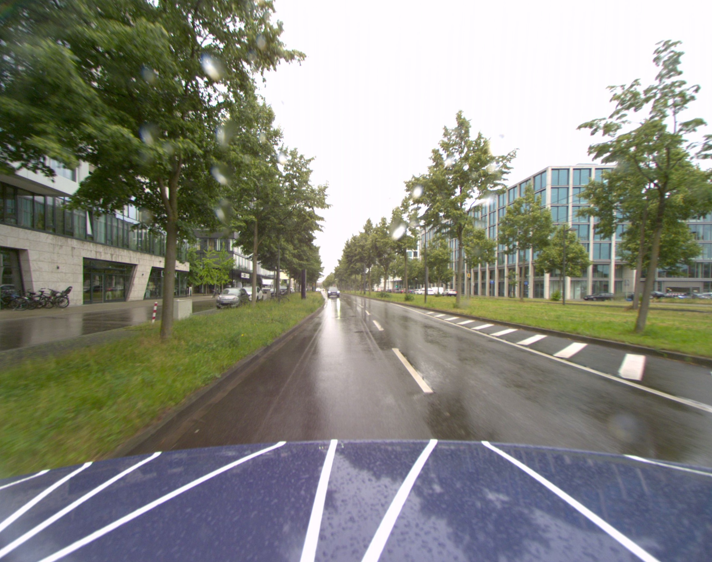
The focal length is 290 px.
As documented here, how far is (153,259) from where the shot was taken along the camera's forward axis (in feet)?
92.4

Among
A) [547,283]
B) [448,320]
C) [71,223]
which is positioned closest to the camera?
[448,320]

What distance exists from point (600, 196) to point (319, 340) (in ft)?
68.6

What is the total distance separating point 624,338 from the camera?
26.4 ft

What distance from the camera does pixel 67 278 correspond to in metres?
18.1

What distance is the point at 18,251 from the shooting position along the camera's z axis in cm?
1547

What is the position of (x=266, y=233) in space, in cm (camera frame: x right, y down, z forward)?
(-575, -301, 1851)

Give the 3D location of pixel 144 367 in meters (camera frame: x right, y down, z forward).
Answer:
(-3.45, 1.40, 4.47)

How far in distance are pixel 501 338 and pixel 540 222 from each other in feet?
80.0

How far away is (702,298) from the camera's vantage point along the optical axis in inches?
1374

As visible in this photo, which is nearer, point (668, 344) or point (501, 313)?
point (668, 344)

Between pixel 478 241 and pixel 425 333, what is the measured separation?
98.3ft

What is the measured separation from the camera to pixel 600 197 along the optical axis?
20.1 metres

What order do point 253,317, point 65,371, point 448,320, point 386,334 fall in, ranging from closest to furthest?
point 65,371 < point 386,334 < point 253,317 < point 448,320

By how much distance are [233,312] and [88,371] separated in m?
7.84

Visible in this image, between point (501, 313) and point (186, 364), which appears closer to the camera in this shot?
point (186, 364)

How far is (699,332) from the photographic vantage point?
383 inches

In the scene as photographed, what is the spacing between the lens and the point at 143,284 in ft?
87.0

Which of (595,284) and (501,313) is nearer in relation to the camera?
(501,313)

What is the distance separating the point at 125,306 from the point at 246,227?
476 inches

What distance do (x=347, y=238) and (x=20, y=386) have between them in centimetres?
4526

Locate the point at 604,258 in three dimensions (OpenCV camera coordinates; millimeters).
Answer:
(45854, -3993, 58570)

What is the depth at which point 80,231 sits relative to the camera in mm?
21793
